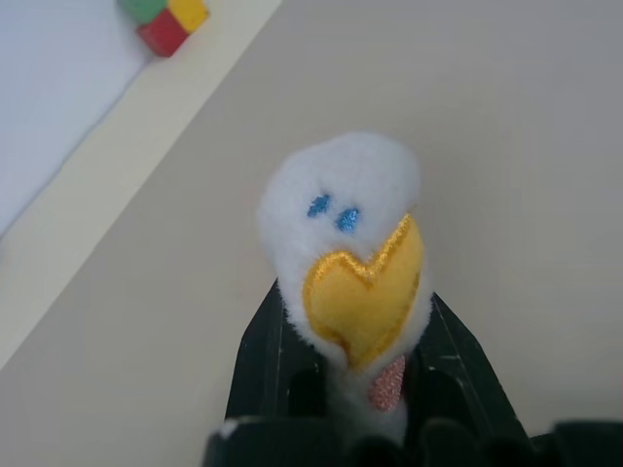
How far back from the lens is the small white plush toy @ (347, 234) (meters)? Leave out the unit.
0.064

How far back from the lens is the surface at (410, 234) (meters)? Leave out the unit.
0.067

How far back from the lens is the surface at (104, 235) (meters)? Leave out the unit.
0.359

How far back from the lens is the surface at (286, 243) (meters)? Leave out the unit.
0.068

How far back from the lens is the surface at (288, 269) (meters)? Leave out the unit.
0.067

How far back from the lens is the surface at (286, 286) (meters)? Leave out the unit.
0.067

